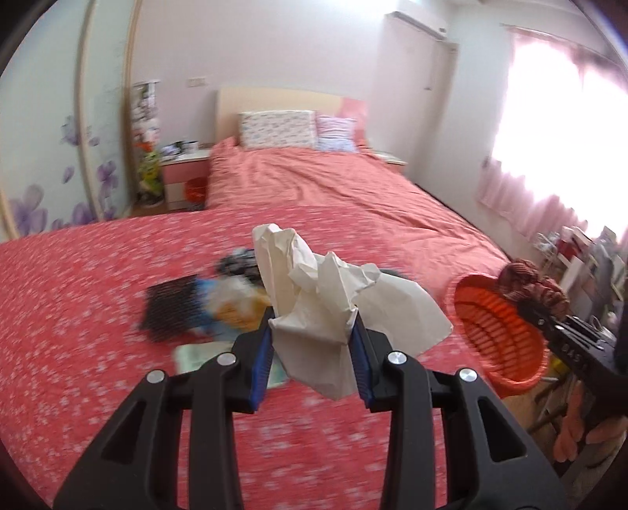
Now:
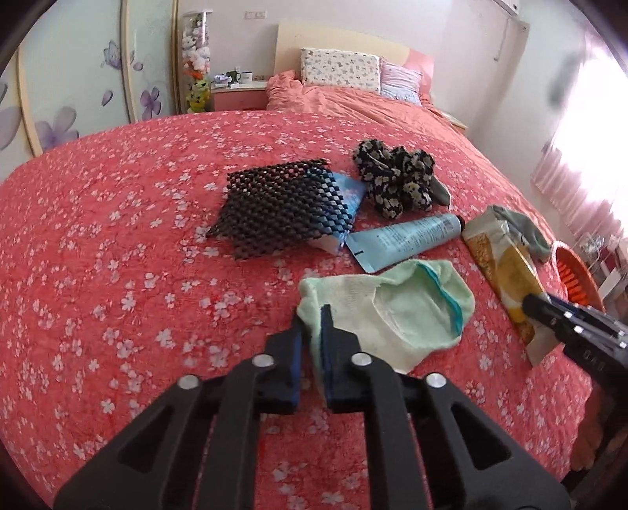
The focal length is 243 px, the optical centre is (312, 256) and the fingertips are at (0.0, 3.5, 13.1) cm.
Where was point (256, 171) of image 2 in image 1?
[161, 287]
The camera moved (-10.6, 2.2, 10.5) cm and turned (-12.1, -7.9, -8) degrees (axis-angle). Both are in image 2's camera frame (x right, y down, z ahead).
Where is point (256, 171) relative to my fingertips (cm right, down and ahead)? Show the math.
Match in image 1: (161, 287)
Lens distortion: too large to triangulate
Depth ≈ 17.5 cm
Right of the camera ≈ -4.3 cm
Down from the camera ≈ -6.5 cm
Offset = (right, down, depth) - fingertips = (-4.3, -6.5, 17.5) - (0.0, 3.5, 13.1) = (-4.3, -10.0, 4.4) cm
If I closed now, would that point be between the fingertips? no
